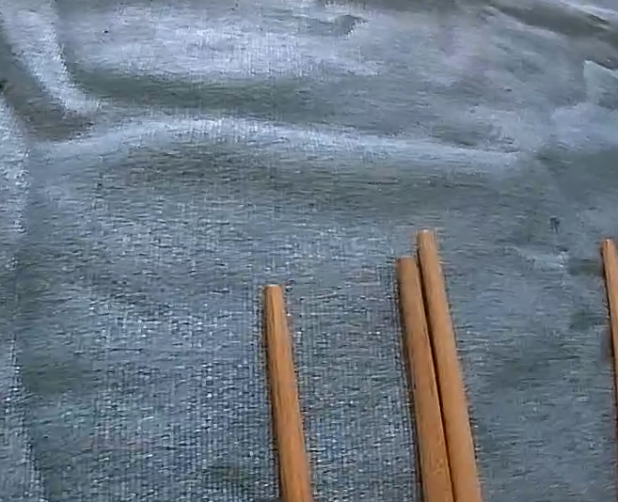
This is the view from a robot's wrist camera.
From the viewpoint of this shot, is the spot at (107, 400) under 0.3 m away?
yes
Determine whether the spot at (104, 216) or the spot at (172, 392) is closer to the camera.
the spot at (172, 392)
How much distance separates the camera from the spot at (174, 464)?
about 0.120 m
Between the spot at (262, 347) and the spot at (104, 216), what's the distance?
about 0.056 m
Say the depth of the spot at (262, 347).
about 0.140 m
